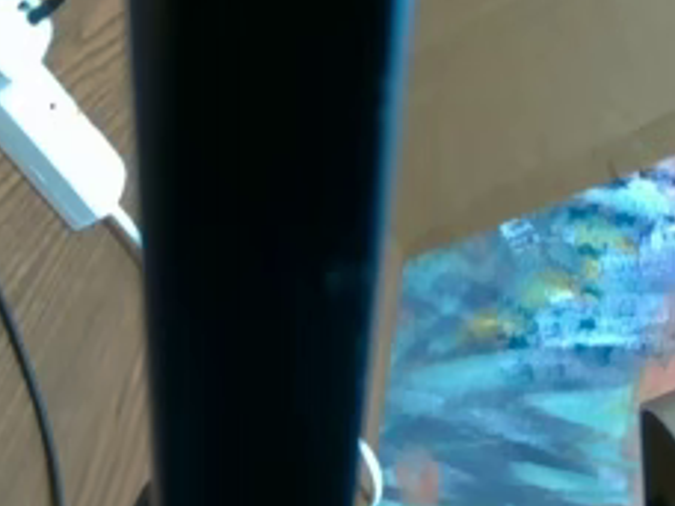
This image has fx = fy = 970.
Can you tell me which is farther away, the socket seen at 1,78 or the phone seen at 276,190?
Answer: The socket, it's more distant.
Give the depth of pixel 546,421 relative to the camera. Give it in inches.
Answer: 47.7 inches, roughly.
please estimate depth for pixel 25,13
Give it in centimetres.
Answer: 53.1 centimetres from the camera.
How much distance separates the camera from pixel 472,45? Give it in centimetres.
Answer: About 92.0 centimetres from the camera.
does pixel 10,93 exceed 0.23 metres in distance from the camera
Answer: Yes.
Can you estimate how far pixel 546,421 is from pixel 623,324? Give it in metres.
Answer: roughly 0.172 metres
